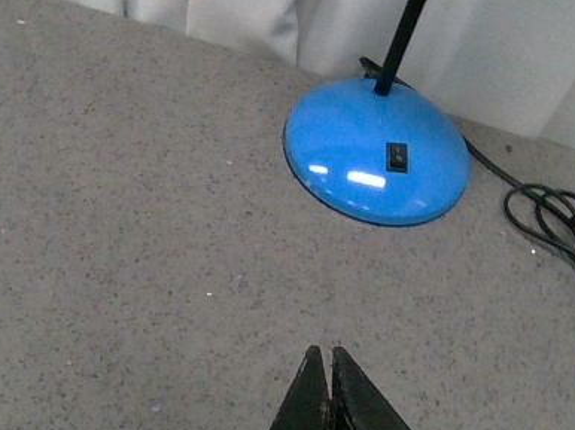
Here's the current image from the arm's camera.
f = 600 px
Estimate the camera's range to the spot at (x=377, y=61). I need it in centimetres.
48.0 cm
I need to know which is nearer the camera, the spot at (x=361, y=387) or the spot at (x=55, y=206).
the spot at (x=361, y=387)
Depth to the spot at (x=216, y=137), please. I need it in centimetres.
43.1 cm
